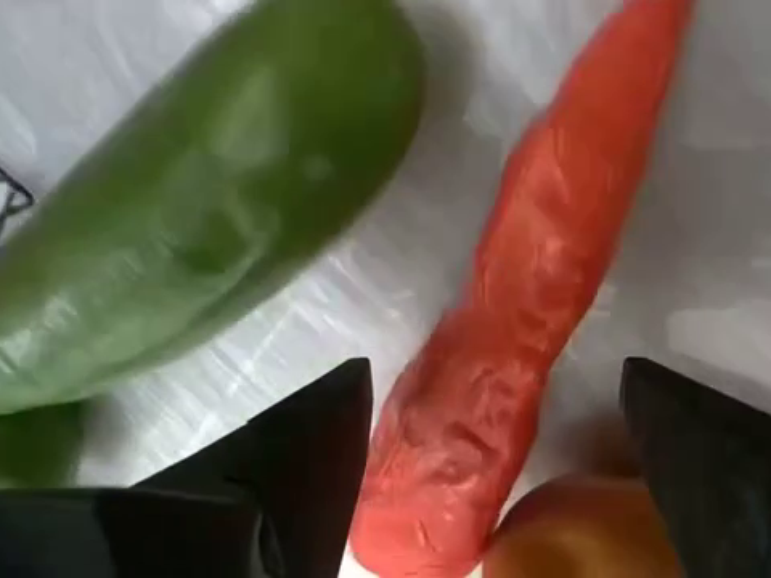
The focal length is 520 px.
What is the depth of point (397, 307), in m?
0.14
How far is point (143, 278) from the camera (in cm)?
10.5
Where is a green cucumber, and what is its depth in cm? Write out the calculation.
Location: (187, 225)
Opposite edges: (82, 158), (232, 322)
Size in the image = sqrt((232 - 82)^2 + (322 - 158)^2) = 222 px
True size ≈ 4.6 cm
Distance from the camera = focal length * true size / size in the image = 520 * 4.6 / 222 = 10.8 cm
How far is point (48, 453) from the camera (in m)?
0.16
